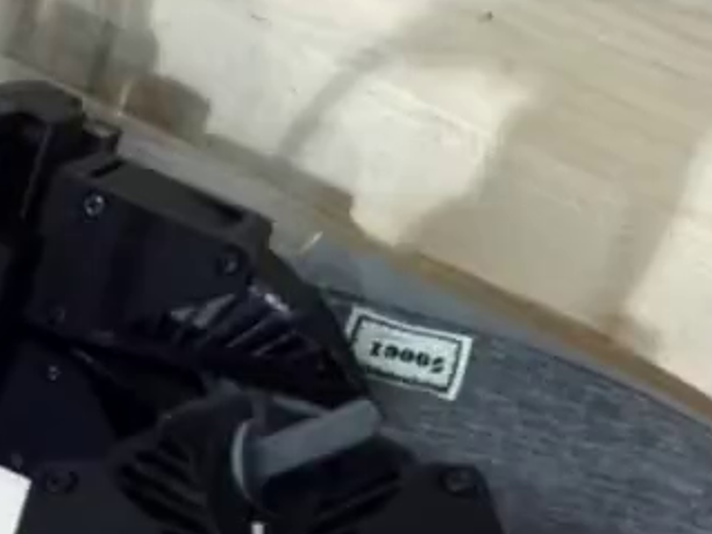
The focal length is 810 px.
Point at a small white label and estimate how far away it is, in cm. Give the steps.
Location: (412, 354)
Endpoints: (396, 382), (412, 326)
Span in pixels = √((412 − 396)² + (382 − 326)²) = 58 px
Actual span ≈ 1.8 cm
Depth = focal length × actual span ÷ span in pixels = 810 × 1.8 ÷ 58 = 25.1 cm
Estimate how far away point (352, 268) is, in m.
0.259
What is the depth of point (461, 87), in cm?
26.0
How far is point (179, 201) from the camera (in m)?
0.199
